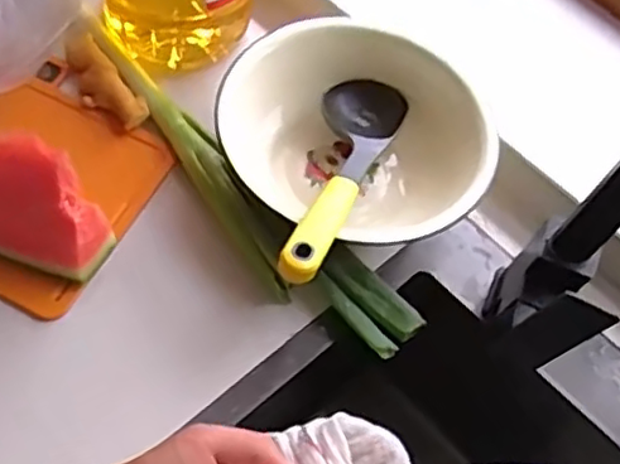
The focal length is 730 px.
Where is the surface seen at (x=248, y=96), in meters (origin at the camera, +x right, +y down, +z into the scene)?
(-0.057, -0.119, 0.673)

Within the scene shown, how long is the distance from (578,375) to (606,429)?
50 millimetres

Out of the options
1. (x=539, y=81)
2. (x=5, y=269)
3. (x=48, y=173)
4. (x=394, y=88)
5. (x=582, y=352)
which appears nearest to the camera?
(x=48, y=173)

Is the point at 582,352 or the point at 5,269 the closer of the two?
the point at 5,269

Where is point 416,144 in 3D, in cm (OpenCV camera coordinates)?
(9.8, -8.1, 73.7)

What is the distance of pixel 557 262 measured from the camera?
0.585 metres

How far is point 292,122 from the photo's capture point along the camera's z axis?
27.65 inches

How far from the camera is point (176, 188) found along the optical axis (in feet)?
2.130

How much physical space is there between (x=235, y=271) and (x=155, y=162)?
5.28 inches

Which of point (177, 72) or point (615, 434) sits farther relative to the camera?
point (177, 72)

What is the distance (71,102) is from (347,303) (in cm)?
32.3

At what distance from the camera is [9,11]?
0.636 meters

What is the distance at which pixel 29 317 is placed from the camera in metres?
0.579

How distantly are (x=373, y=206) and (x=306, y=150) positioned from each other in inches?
3.23

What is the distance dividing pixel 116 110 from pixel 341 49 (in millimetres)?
211

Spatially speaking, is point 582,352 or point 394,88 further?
point 394,88

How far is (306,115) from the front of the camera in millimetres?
706

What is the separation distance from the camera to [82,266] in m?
0.572

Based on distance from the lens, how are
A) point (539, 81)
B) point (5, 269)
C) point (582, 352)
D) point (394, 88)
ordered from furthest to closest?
point (539, 81), point (394, 88), point (582, 352), point (5, 269)

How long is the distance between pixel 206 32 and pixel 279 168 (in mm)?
166

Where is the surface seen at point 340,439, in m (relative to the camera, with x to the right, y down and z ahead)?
(0.016, 0.113, 0.394)

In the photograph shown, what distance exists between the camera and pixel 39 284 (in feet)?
1.911

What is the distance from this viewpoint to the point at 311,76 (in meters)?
0.698
